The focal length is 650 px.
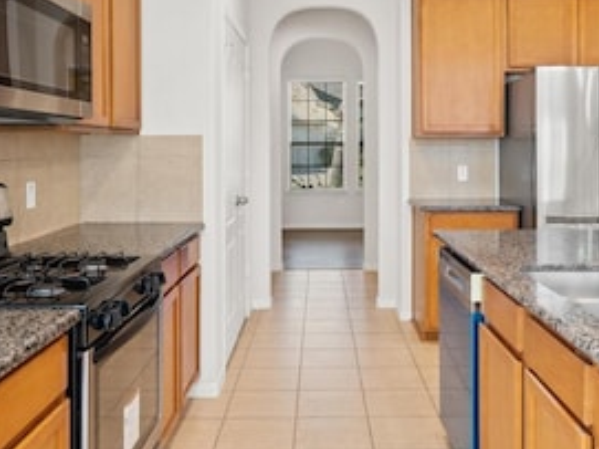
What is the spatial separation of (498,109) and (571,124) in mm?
612

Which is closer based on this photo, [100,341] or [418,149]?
[100,341]

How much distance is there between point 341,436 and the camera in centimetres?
305

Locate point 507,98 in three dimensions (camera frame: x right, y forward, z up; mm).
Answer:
(1484, 4490, 906)

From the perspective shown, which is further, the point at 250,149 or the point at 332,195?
the point at 332,195

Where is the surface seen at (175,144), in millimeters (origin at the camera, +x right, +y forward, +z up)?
(-632, 3352, 423)

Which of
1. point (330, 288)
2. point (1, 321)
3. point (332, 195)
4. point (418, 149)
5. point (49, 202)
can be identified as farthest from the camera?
point (332, 195)

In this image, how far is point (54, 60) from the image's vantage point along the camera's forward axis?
210 centimetres

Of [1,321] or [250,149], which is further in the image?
[250,149]

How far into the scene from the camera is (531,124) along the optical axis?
4.09 m

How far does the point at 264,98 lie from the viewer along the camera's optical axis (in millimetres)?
5245

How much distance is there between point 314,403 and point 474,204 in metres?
1.92

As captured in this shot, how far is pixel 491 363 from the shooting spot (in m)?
2.11

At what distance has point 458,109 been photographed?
4.50 meters

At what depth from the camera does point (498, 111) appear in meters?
4.49

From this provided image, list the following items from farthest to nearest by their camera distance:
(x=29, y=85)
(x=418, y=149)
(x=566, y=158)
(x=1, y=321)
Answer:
(x=418, y=149) > (x=566, y=158) > (x=29, y=85) > (x=1, y=321)

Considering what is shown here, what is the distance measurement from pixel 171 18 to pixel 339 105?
635 centimetres

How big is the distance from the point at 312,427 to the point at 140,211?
1.35 m

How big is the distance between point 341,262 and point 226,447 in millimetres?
4433

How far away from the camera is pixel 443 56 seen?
175 inches

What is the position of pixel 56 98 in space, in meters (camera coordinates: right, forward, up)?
(-0.78, 2.11, 0.42)

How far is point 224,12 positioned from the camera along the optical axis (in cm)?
358

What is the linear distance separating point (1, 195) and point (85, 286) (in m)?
0.77
